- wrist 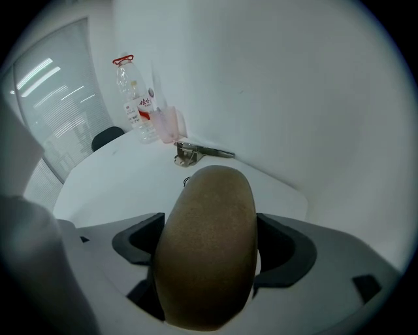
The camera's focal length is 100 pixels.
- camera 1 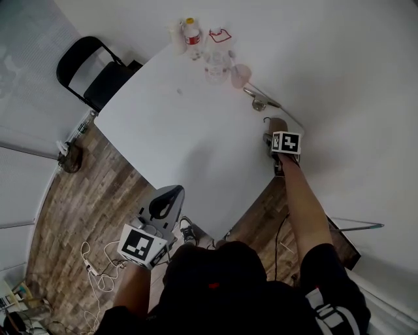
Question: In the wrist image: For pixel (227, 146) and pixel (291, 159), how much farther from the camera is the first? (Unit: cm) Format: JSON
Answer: {"result_cm": 8}

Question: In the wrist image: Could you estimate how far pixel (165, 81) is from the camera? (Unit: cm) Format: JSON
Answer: {"result_cm": 23}

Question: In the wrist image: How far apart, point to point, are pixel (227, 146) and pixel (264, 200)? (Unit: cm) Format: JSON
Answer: {"result_cm": 13}

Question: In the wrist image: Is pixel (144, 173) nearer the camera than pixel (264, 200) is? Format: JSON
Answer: {"result": false}

